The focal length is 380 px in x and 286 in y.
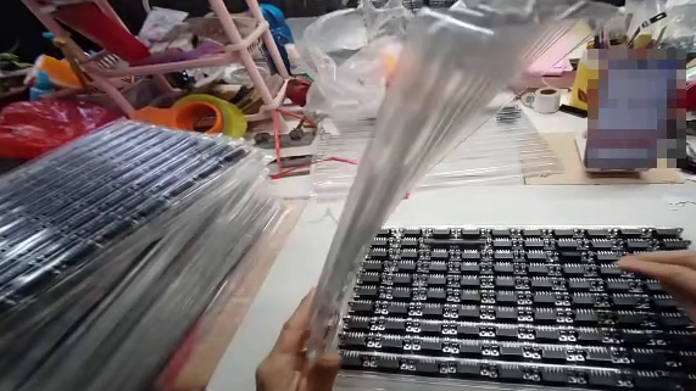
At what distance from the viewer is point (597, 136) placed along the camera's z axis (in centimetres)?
42.3

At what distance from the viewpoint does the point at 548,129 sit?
556 mm

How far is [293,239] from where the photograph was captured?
0.45 m

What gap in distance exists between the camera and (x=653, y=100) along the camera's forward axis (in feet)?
1.37

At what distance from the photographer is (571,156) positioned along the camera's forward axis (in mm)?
489

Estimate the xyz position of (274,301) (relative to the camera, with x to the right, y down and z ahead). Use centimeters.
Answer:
(-7.3, 14.5, 39.9)

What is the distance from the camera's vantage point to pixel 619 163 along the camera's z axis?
0.42 m

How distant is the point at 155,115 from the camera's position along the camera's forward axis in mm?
695

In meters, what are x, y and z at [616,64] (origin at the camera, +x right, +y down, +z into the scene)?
(0.317, -0.207, 0.418)

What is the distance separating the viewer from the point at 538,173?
48.0 centimetres

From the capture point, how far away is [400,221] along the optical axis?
443 millimetres
